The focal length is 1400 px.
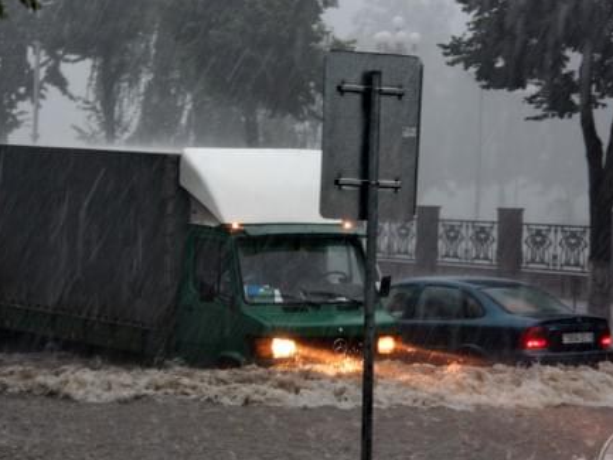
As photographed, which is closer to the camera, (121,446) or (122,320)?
(121,446)

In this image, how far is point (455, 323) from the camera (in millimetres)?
16675

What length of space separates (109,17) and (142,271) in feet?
122

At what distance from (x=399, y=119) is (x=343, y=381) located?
6050mm

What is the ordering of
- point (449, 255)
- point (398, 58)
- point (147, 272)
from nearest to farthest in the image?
point (398, 58) → point (147, 272) → point (449, 255)

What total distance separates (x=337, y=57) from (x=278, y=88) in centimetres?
3421

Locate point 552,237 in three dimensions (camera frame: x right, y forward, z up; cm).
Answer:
(610, 3479, -18)

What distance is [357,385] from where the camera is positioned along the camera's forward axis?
13359 mm

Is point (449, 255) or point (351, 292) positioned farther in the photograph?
point (449, 255)

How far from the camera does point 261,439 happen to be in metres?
11.0

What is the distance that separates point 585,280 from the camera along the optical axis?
33.5m

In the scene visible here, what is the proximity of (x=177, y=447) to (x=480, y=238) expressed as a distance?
26919mm

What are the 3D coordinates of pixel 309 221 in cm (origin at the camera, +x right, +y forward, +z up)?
(3, 1499, 9)

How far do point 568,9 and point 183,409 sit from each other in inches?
618

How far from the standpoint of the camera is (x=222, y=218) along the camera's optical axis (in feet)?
48.3

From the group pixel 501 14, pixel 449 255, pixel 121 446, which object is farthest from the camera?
pixel 449 255

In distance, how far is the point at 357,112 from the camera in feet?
24.9

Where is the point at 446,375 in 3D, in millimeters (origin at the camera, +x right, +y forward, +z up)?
(1421, 14203, -1479)

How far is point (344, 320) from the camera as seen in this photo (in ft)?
46.4

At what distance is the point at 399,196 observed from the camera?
7.72 meters

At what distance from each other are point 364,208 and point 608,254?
19.4m

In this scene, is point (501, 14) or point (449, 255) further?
point (449, 255)

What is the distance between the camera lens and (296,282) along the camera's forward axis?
1456 centimetres
